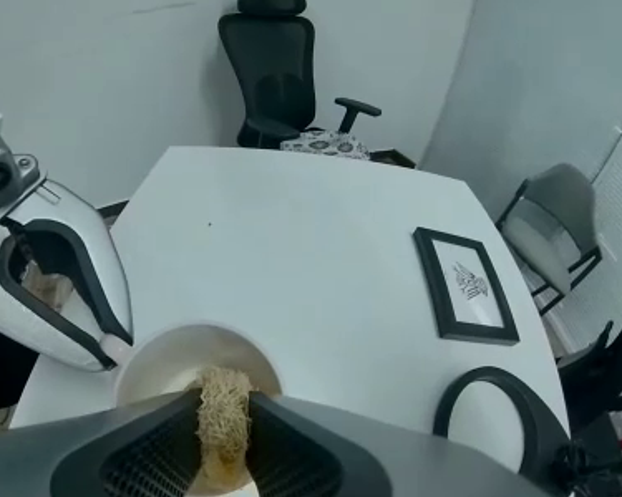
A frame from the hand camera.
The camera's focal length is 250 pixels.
farthest of the point at x=236, y=169 and the scrubber seen at x=224, y=403 ... the point at x=236, y=169
dist the point at x=193, y=130 to the scrubber seen at x=224, y=403 ... 1.408 m
depth margin the point at x=188, y=90 over the point at x=242, y=275 ... 0.769 m
sensor-to-point at x=138, y=105 distance ... 0.943 m
the point at x=234, y=244 camera distance ... 0.279 m
lens-to-point at x=193, y=130 distance ... 1.169 m
